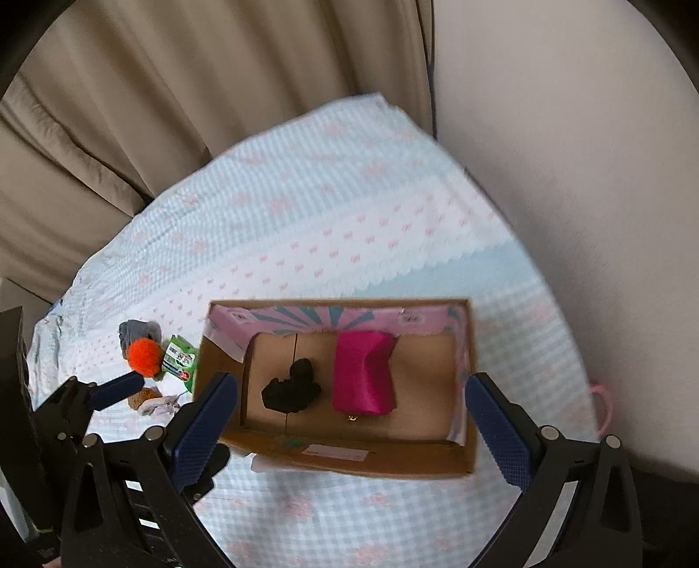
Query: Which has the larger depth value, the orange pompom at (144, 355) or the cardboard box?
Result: The orange pompom
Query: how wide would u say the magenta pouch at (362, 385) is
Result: 6.8cm
